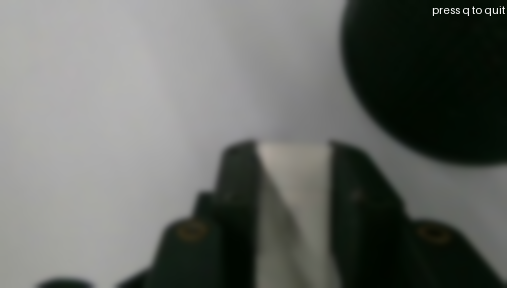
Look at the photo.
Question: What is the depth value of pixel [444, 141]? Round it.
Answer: approximately 4 inches

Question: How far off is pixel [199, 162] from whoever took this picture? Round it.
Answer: approximately 5 inches

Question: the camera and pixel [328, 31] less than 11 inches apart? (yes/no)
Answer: yes

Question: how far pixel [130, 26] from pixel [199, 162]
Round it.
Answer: approximately 2 inches

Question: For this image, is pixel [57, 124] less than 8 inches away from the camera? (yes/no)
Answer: yes

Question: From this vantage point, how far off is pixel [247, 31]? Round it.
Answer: approximately 5 inches

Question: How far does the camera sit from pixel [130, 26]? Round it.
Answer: approximately 5 inches

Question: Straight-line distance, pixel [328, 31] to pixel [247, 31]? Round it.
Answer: approximately 1 inch

